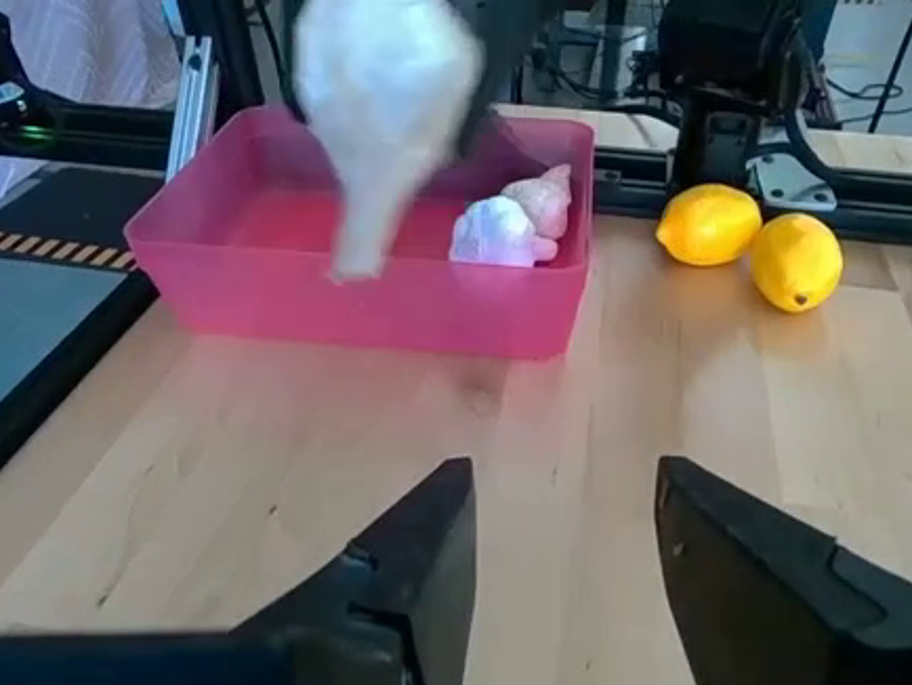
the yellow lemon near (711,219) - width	2.3 in.
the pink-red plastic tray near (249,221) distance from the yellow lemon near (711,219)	12.8 in.
